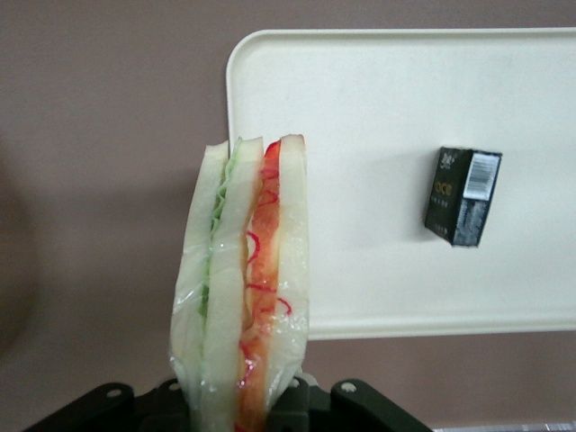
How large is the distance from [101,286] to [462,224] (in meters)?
0.319

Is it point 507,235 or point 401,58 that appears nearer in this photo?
point 401,58

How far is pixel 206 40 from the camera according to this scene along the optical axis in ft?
0.908

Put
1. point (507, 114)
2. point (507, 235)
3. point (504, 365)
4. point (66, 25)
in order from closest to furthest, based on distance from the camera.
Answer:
point (66, 25)
point (507, 114)
point (507, 235)
point (504, 365)

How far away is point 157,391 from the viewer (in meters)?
0.110

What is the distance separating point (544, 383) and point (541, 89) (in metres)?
0.298

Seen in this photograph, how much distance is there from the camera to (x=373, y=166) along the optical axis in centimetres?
30.5

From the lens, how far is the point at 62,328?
13.11 inches

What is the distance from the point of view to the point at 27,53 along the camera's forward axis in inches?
10.81

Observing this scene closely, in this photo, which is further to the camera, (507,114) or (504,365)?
(504,365)

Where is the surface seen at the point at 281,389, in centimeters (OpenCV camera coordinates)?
(-0.3, 5.2, 10.8)

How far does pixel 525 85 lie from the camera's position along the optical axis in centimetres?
29.3

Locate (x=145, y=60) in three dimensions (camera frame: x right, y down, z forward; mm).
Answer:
(-117, -128, 279)

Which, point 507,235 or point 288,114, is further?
point 507,235

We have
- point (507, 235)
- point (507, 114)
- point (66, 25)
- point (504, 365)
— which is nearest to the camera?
point (66, 25)

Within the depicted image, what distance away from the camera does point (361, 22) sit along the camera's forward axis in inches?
10.92

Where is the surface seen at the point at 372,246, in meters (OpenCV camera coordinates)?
(0.075, 0.024, 0.322)

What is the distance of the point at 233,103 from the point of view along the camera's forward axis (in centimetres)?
28.4

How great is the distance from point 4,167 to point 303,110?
0.258 meters

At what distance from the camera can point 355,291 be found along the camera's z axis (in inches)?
13.09

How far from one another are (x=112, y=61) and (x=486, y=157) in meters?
0.298

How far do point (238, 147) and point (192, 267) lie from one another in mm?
70

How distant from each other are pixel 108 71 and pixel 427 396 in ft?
1.417
